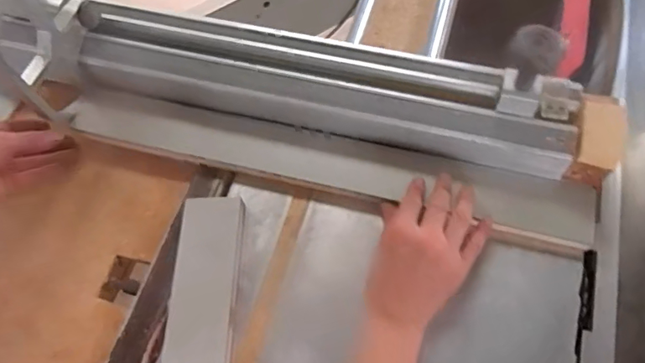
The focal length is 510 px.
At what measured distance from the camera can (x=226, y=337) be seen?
510 mm

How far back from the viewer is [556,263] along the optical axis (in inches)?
19.71

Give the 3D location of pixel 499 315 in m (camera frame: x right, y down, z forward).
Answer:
(0.171, 0.129, 0.479)

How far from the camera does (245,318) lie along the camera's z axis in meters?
0.511

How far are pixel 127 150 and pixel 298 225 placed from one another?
0.756 ft

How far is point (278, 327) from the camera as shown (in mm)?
504

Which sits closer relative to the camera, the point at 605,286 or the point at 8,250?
the point at 605,286

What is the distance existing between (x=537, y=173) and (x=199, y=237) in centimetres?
36.1

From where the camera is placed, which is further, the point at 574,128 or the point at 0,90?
the point at 0,90

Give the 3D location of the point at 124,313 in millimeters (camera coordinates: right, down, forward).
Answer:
(-204, 137, 544)

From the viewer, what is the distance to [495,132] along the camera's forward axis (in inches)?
19.45

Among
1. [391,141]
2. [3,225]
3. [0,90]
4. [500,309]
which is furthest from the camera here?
[0,90]

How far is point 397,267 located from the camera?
0.451m

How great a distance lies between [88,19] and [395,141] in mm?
381

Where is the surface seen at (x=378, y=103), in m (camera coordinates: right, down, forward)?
(0.060, -0.082, 0.527)

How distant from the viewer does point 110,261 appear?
1.885 ft

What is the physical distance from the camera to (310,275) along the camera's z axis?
52.3 cm

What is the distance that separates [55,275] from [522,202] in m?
0.507

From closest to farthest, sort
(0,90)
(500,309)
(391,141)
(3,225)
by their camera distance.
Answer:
(500,309)
(391,141)
(3,225)
(0,90)

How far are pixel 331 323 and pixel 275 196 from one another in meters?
0.155

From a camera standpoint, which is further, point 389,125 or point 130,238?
point 130,238

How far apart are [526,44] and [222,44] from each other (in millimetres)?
335

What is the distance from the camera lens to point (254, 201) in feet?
1.873
